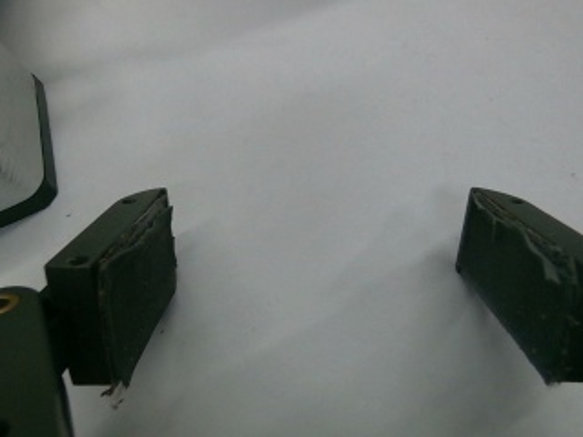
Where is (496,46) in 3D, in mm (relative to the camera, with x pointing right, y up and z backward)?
(74, 62, -141)

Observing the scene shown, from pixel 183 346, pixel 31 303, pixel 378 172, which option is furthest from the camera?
pixel 378 172

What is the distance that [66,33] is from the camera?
5.64 inches

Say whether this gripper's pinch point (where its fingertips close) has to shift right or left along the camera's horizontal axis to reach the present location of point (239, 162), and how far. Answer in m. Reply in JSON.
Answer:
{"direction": "left", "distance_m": 0.025}

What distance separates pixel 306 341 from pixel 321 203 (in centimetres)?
3.9

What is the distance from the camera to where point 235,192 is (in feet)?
0.375

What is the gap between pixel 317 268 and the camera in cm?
10.4

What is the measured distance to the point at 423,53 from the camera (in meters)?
0.139

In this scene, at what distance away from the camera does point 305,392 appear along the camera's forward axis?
9.1 cm

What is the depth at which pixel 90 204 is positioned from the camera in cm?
11.2

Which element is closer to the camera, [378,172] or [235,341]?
[235,341]

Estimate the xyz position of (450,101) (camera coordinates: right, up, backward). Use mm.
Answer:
(53, 39, -130)

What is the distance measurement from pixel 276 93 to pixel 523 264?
0.091 m

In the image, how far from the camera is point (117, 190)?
0.114 metres

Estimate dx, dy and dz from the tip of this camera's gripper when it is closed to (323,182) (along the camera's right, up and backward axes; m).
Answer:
(-0.001, 0.012, -0.004)

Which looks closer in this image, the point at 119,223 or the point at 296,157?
the point at 119,223

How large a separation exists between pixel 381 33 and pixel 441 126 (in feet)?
0.148

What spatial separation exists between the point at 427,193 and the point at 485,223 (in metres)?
0.033

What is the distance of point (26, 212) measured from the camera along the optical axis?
109mm

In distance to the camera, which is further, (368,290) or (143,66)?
(143,66)

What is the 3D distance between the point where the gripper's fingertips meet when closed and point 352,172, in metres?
0.019

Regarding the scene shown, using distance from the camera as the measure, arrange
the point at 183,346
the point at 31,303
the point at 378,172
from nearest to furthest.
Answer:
the point at 31,303 → the point at 183,346 → the point at 378,172

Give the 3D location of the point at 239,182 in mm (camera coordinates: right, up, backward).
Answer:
(-15, 10, -115)

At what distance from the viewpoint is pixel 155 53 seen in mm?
139

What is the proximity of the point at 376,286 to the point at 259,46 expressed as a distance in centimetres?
9.4

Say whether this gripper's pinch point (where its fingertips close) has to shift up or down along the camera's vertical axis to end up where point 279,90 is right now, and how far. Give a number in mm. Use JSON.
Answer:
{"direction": "up", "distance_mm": 45}

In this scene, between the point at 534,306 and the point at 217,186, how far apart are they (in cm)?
8.3
